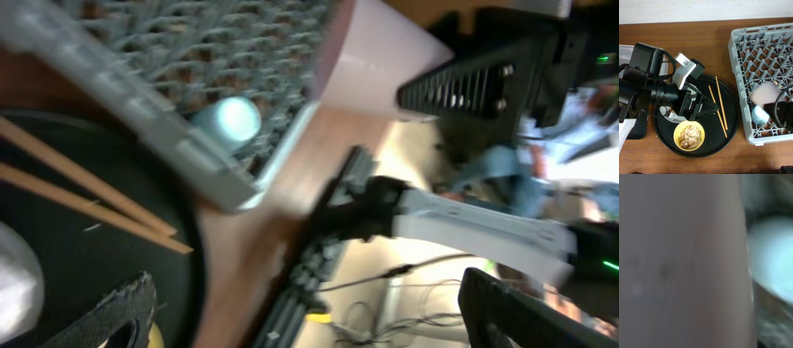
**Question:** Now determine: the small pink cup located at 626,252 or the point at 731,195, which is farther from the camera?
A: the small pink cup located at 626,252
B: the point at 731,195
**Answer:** B

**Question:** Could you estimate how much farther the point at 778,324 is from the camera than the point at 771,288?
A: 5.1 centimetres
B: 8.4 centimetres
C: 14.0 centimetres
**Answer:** B

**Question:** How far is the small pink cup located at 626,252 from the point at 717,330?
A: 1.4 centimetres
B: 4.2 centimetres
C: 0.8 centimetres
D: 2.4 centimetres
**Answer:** D

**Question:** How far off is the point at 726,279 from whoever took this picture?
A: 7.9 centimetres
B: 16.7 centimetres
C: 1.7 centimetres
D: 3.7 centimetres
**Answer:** A

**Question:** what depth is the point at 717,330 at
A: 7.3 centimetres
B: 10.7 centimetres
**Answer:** A

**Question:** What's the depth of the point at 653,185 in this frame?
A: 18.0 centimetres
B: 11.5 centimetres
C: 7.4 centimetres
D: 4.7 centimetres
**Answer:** C

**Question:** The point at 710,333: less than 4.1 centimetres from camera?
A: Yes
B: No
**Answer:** B

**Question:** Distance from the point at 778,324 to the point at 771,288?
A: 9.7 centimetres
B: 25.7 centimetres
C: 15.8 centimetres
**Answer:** A

